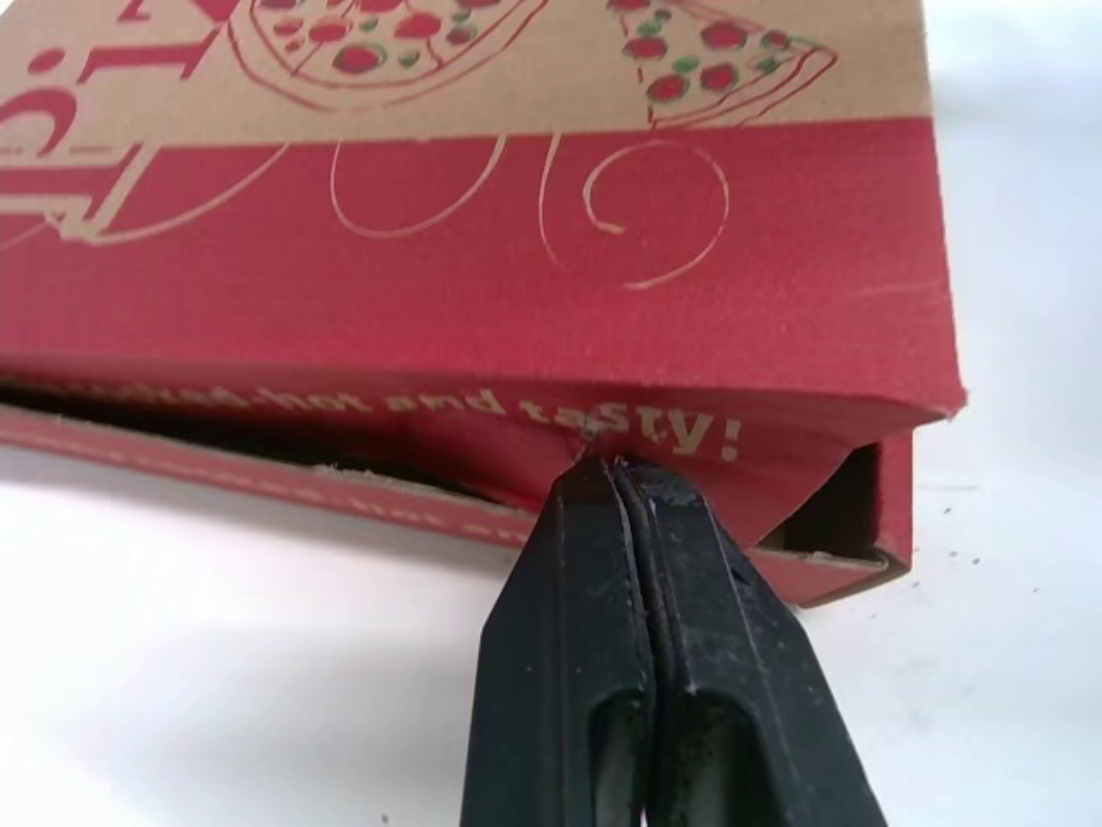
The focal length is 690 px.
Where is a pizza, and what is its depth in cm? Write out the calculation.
Location: (710, 64)
Edges: (634, 63), (834, 63)
Size in pixels = 834 − 634 = 200 px
Actual size ≈ 3.1 cm
Depth = focal length × actual size / size in pixels = 690 × 3.1 / 200 = 10.7 cm
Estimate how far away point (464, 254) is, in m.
0.10
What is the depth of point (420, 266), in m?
0.10
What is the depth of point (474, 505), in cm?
12.6
